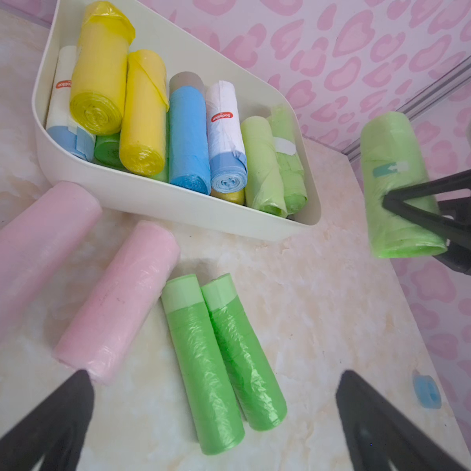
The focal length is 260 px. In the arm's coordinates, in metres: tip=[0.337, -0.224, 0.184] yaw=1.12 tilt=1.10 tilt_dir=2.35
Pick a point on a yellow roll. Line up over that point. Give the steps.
Yellow roll: pixel (106, 36)
Going straight down, the gripper lands at: (100, 392)
Gap right in the picture ≈ -0.075 m (measured parallel to the ground, though from here the point appears right of the landing spot)
Gap up in the picture ≈ 0.290 m
Picture right, in the arm's axes = (cos(yaw), sin(yaw)) = (cos(1.12), sin(1.12)) = (0.436, 0.900)
Picture up, in the arm's axes = (-sin(yaw), cos(yaw)) = (-0.900, 0.436)
Move = gap right × picture right + gap up × picture up = -0.075 × (0.436, 0.900) + 0.290 × (-0.900, 0.436) = (-0.294, 0.059) m
Goal = tip + move = (0.337, -0.224) + (-0.294, 0.059) = (0.043, -0.165) m
Distance to move = √((-0.294)² + 0.059²) = 0.300 m
Lined up already (within 0.02 m)? 0.300 ≥ 0.02, so no
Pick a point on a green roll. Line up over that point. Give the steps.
Green roll: pixel (250, 371)
Going straight down, the gripper lands at: (100, 392)
Gap right in the picture ≈ 0.131 m
Gap up in the picture ≈ 0.018 m
Picture right, in the arm's axes = (cos(yaw), sin(yaw)) = (cos(1.12), sin(1.12)) = (0.436, 0.900)
Picture up, in the arm's axes = (-sin(yaw), cos(yaw)) = (-0.900, 0.436)
Move = gap right × picture right + gap up × picture up = 0.131 × (0.436, 0.900) + 0.018 × (-0.900, 0.436) = (0.041, 0.126) m
Goal = tip + move = (0.337, -0.224) + (0.041, 0.126) = (0.378, -0.098) m
Distance to move = √(0.041² + 0.126²) = 0.133 m
Lined up already (within 0.02 m)? 0.133 ≥ 0.02, so no
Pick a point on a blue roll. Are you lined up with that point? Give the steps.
Blue roll: pixel (190, 157)
Going straight down, the gripper lands at: (100, 392)
Gap right in the picture ≈ 0.027 m
Gap up in the picture ≈ 0.194 m
Picture right, in the arm's axes = (cos(yaw), sin(yaw)) = (cos(1.12), sin(1.12)) = (0.436, 0.900)
Picture up, in the arm's axes = (-sin(yaw), cos(yaw)) = (-0.900, 0.436)
Move = gap right × picture right + gap up × picture up = 0.027 × (0.436, 0.900) + 0.194 × (-0.900, 0.436) = (-0.163, 0.109) m
Goal = tip + move = (0.337, -0.224) + (-0.163, 0.109) = (0.174, -0.115) m
Distance to move = √((-0.163)² + 0.109²) = 0.196 m
Lined up (within 0.02 m)? 0.196 ≥ 0.02, so no
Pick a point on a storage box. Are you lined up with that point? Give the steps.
Storage box: pixel (125, 192)
Going straight down, the gripper lands at: (100, 392)
Gap right in the picture ≈ -0.022 m (measured parallel to the ground, though from here the point appears right of the landing spot)
Gap up in the picture ≈ 0.154 m
Picture right, in the arm's axes = (cos(yaw), sin(yaw)) = (cos(1.12), sin(1.12)) = (0.436, 0.900)
Picture up, in the arm's axes = (-sin(yaw), cos(yaw)) = (-0.900, 0.436)
Move = gap right × picture right + gap up × picture up = -0.022 × (0.436, 0.900) + 0.154 × (-0.900, 0.436) = (-0.148, 0.047) m
Goal = tip + move = (0.337, -0.224) + (-0.148, 0.047) = (0.189, -0.177) m
Distance to move = √((-0.148)² + 0.047²) = 0.155 m
Lined up (within 0.02 m)? 0.155 ≥ 0.02, so no
